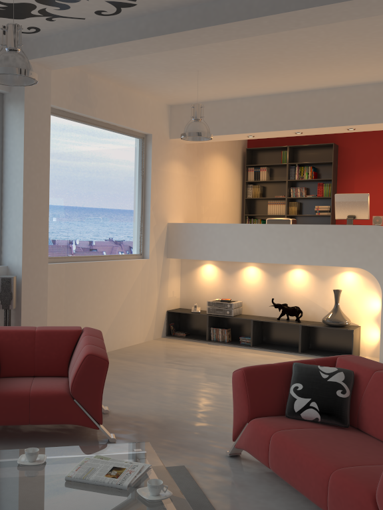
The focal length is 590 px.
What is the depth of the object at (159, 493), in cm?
289.1
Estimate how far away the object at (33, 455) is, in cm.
327.3
